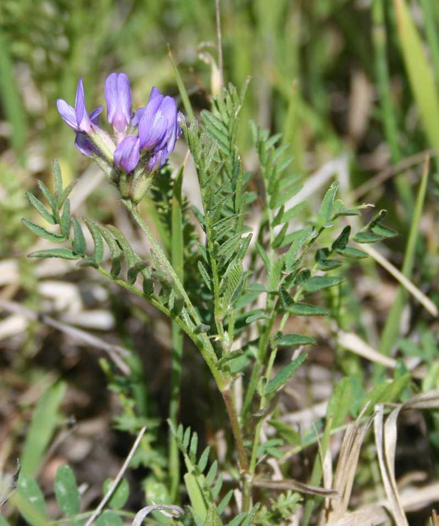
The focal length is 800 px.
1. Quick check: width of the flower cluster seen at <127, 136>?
2.1 centimeters
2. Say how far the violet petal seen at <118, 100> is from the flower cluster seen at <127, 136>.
0.7 centimeters
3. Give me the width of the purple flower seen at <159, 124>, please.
0.7 centimeters
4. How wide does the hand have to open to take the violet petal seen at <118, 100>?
0.5 centimeters
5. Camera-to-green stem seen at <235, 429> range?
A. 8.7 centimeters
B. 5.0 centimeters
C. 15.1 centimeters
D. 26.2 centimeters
C.
